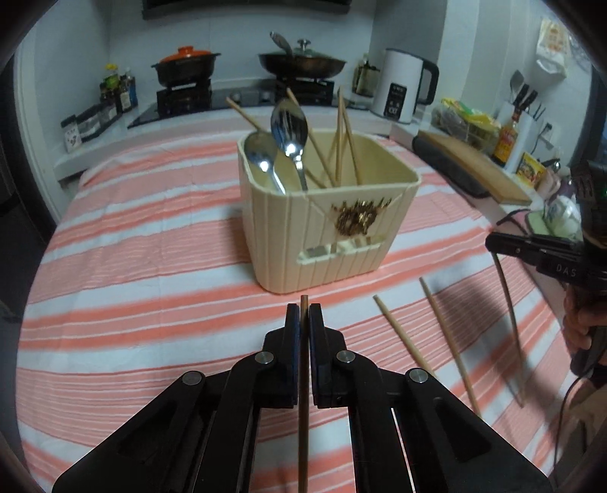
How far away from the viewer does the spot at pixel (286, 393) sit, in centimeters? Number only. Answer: 6.4
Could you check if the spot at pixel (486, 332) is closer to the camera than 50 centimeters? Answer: Yep
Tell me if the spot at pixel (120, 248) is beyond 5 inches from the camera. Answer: Yep
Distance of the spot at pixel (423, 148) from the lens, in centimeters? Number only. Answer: 50.0
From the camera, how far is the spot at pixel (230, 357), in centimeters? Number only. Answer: 18.8
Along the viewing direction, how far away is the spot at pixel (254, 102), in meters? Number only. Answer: 0.569
